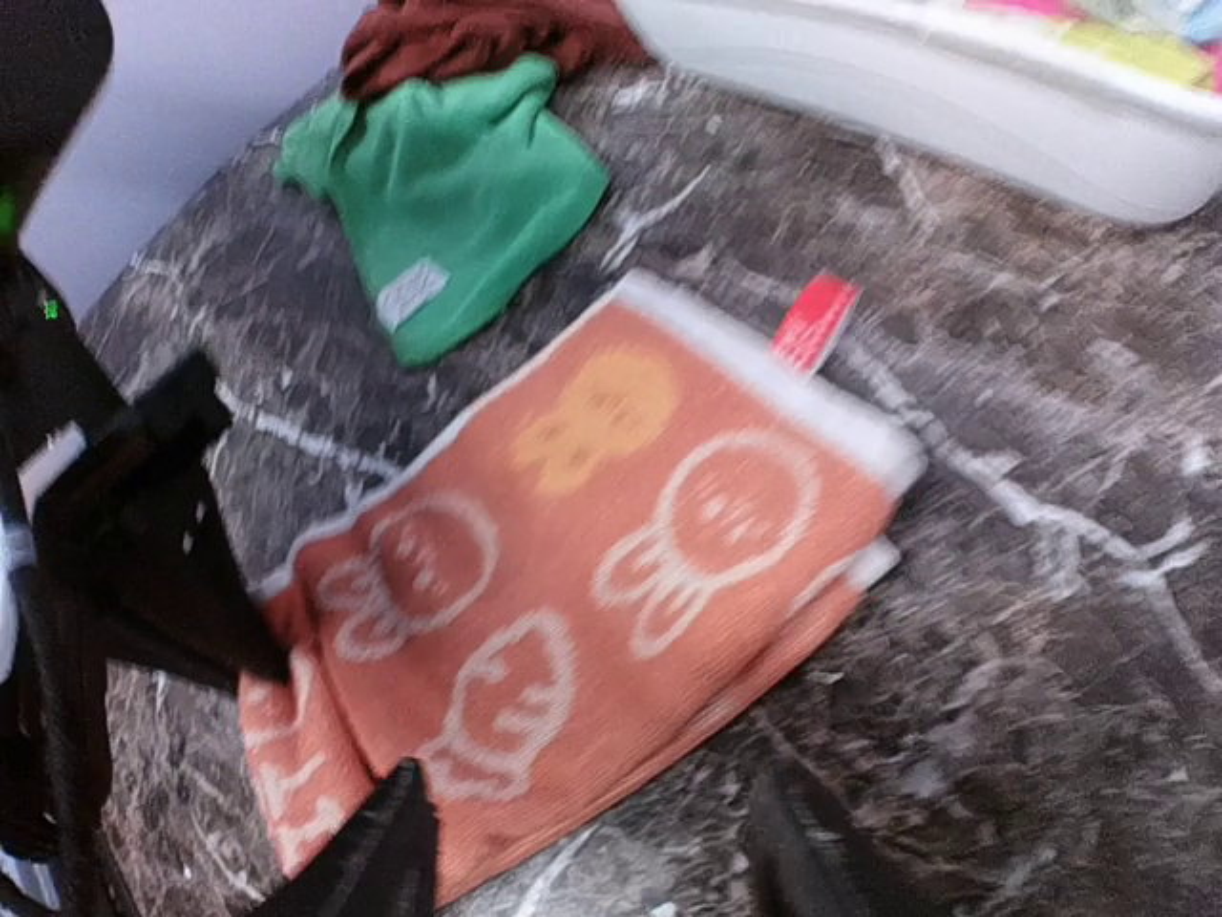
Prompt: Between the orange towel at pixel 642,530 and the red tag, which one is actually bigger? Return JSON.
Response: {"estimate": "orange towel"}

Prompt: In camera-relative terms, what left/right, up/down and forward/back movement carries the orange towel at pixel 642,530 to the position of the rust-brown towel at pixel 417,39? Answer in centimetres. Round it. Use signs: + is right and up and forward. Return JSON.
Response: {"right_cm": -12, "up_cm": 27, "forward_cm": 14}

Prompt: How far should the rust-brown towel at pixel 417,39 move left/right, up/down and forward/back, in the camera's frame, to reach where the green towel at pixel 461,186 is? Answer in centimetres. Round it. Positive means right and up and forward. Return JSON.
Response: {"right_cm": 4, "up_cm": -11, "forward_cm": -2}

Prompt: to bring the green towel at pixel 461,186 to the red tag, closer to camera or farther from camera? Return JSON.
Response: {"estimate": "closer"}

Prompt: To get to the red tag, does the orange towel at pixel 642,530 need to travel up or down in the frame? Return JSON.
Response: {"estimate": "up"}

